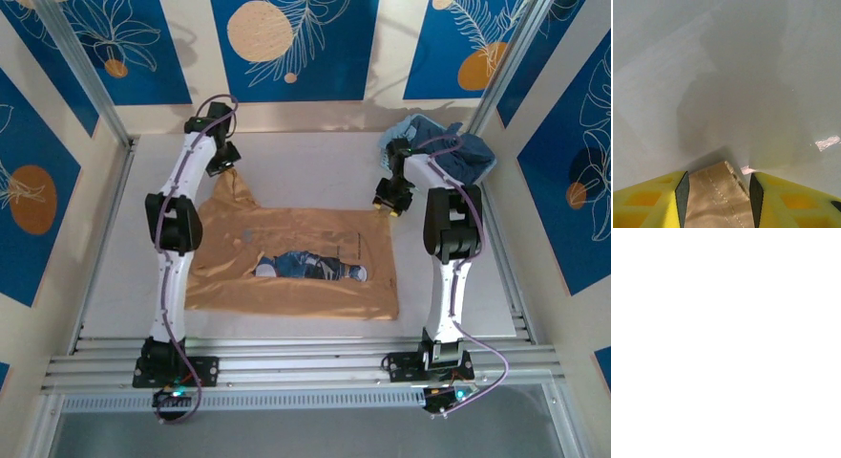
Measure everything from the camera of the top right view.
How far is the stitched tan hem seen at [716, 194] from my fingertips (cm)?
About 1.5 cm.
